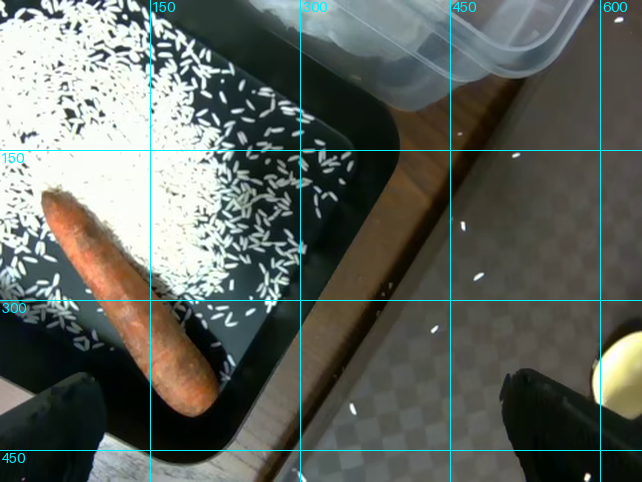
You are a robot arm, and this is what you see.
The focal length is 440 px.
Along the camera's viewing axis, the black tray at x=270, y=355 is 21.1 cm out.
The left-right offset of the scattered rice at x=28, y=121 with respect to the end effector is 13.4 cm to the left.
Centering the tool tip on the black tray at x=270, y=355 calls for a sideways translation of 1.4 cm to the left.
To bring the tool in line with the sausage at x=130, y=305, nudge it left.
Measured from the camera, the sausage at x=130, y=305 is 20.1 cm away.
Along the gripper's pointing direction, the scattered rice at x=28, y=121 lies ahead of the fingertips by 14.7 cm.
